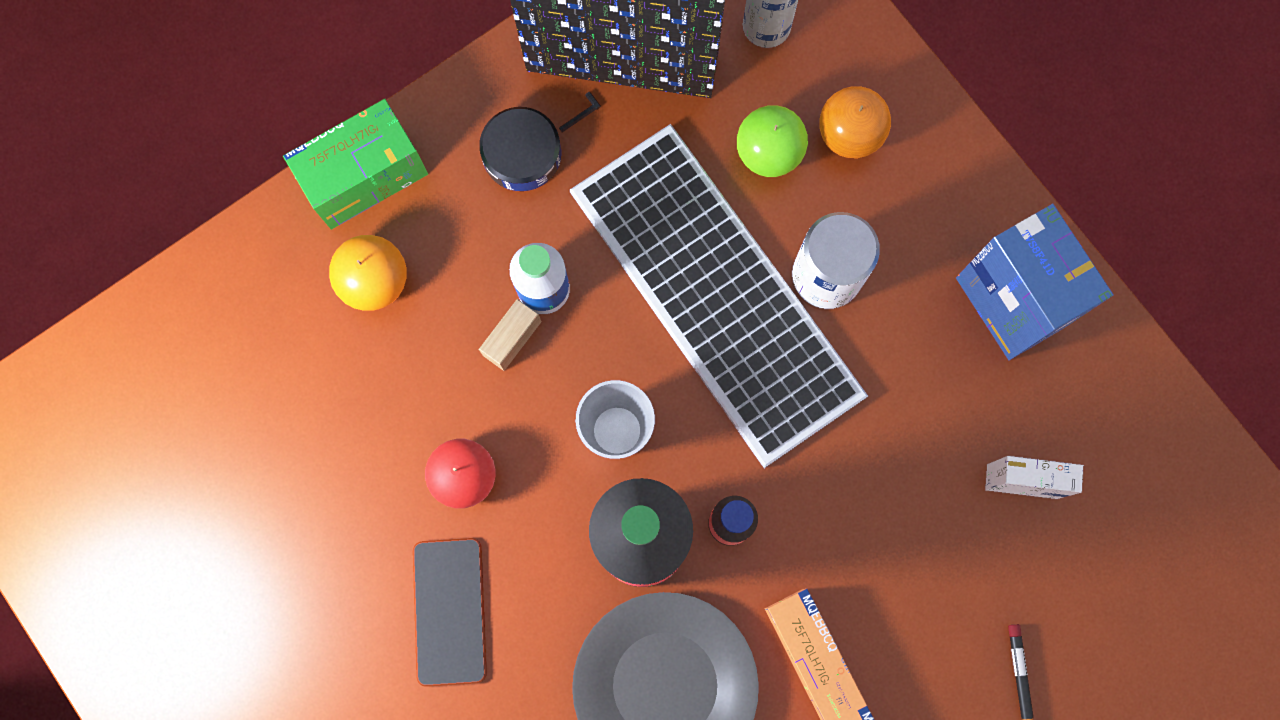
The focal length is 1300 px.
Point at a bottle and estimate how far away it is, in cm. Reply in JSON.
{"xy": [641, 531], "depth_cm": 101.3}
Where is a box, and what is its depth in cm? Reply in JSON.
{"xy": [1032, 282], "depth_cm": 120.8}
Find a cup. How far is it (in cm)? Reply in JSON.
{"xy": [615, 419], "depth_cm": 133.9}
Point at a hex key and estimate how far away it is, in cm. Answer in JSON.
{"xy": [583, 113], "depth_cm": 139.9}
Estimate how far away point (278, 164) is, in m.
2.287
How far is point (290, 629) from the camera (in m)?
1.306
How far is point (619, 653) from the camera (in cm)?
129.4
